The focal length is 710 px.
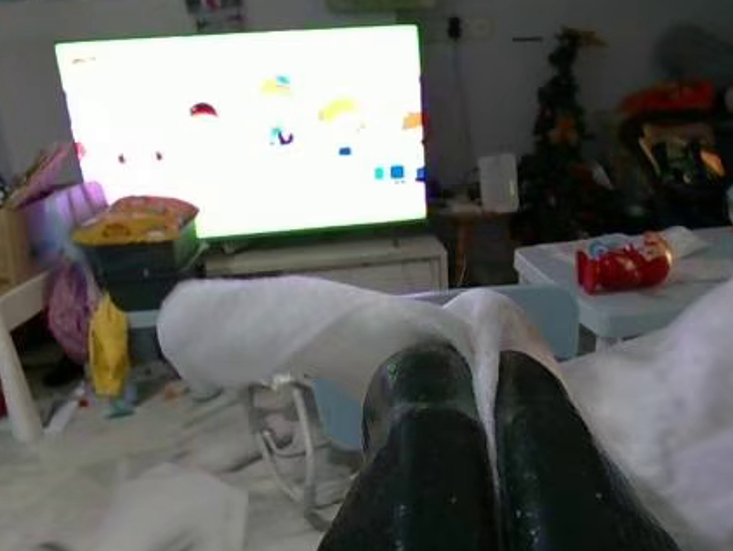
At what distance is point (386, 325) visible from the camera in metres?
0.100

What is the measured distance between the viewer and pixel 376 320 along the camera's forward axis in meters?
0.101

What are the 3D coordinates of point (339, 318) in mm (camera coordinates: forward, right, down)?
(104, -4, 6)

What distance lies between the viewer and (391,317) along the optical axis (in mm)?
100

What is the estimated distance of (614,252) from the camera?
135.6cm

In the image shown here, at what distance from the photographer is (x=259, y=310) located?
11.2cm

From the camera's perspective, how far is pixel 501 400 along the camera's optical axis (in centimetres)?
7.9

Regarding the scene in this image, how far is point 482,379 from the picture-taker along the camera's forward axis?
8.5 centimetres

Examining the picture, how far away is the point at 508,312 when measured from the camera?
98 mm

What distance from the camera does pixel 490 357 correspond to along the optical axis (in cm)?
8.9
